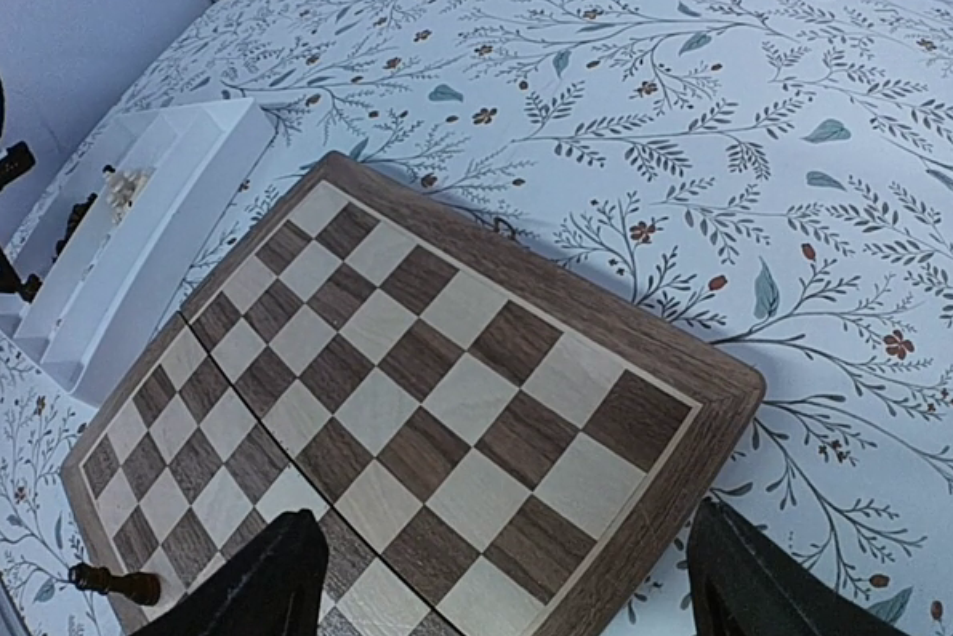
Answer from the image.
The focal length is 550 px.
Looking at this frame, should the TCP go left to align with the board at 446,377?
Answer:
Yes
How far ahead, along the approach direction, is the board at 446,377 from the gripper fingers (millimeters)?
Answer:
Estimated 121 mm.
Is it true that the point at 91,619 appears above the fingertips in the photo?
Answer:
No.
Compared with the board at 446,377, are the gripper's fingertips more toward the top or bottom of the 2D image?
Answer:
The gripper's fingertips are closer to the bottom edge than the board at 446,377.
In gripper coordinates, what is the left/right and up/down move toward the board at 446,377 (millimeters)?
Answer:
The gripper should go 22 mm left and 53 mm down.
